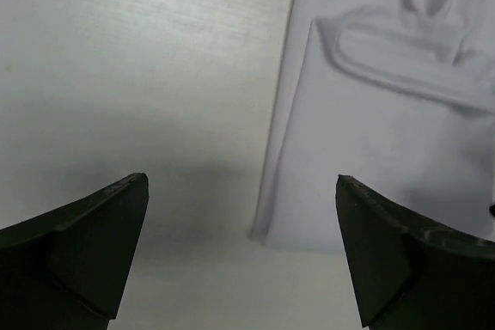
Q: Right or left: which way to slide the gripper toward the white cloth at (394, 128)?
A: Right, as far as I can tell.
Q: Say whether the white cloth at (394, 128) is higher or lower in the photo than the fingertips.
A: In the photo, the white cloth at (394, 128) appears higher than the fingertips.
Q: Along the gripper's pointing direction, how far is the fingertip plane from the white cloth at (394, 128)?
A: 10.7 centimeters along the approach axis.
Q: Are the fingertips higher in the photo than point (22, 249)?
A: Yes.
